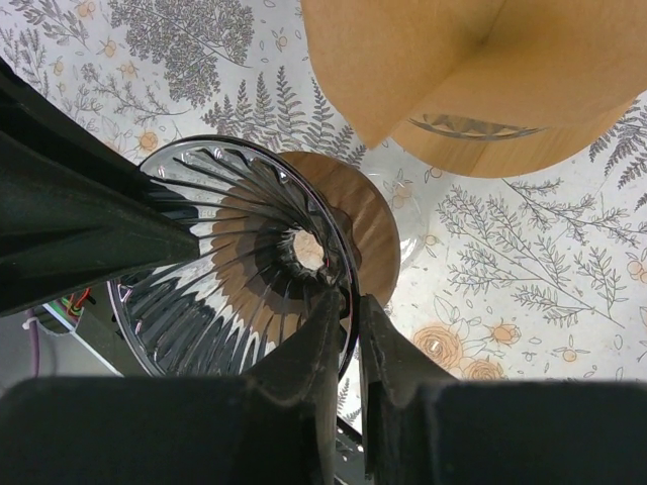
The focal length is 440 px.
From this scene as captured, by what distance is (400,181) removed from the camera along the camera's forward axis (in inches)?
13.24

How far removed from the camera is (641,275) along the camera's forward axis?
0.282m

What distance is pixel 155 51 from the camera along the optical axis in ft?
1.325

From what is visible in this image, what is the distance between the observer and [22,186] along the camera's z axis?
13.4 cm

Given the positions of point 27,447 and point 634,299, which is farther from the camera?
point 634,299

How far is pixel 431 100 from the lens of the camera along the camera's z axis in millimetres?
112

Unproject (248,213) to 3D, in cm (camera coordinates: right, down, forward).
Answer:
(-3.3, -1.3, 19.6)

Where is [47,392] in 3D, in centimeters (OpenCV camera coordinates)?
(-2.1, 1.1, 3.4)

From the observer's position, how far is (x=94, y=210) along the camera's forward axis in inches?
6.01

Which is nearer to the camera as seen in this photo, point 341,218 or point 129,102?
point 341,218

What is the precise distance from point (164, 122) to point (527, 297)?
347 millimetres

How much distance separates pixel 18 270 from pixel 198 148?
7.6 centimetres

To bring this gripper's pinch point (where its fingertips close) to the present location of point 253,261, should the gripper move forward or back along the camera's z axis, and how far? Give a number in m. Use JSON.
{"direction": "forward", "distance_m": 0.062}

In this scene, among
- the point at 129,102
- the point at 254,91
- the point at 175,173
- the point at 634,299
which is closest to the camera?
the point at 175,173

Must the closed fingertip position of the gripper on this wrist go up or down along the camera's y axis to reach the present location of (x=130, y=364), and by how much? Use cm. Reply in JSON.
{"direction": "down", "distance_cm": 10.7}

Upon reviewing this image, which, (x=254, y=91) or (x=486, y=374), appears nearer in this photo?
(x=486, y=374)

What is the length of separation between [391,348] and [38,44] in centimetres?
51.9

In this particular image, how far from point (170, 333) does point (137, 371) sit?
12.26 inches

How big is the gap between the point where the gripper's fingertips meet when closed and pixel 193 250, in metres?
0.070

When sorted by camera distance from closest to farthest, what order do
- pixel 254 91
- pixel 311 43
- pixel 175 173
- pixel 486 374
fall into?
pixel 311 43 → pixel 175 173 → pixel 486 374 → pixel 254 91

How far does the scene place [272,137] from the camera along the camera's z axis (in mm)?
372

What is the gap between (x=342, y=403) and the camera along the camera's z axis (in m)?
0.097

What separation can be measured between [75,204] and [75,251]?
0.022m

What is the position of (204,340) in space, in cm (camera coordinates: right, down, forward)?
(-5.3, 4.4, 19.9)

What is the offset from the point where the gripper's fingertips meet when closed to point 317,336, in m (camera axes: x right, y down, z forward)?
(-0.011, 0.002, -0.049)

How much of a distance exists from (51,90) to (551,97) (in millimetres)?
499

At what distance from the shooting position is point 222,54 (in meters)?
0.378
